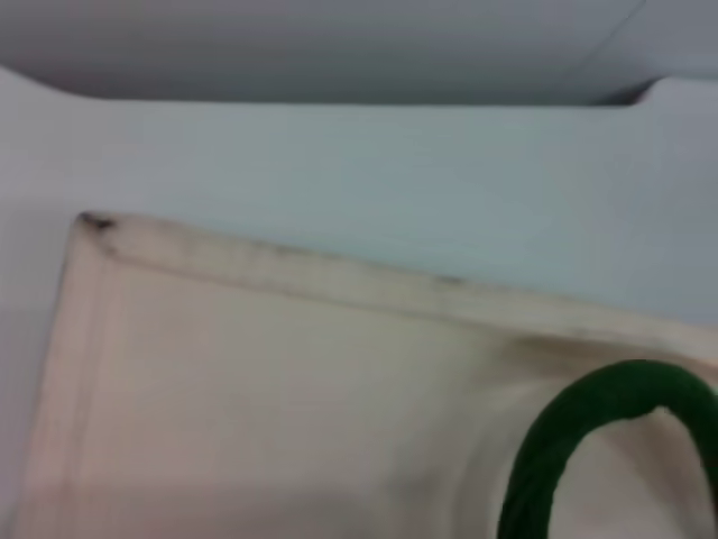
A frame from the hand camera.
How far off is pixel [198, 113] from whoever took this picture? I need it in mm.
301mm
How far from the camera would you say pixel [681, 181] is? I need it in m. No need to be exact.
0.42m
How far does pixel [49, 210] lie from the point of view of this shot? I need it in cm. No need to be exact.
26cm
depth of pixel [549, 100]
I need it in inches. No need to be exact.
16in
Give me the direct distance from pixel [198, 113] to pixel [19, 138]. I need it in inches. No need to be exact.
3in
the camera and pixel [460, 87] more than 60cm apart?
no
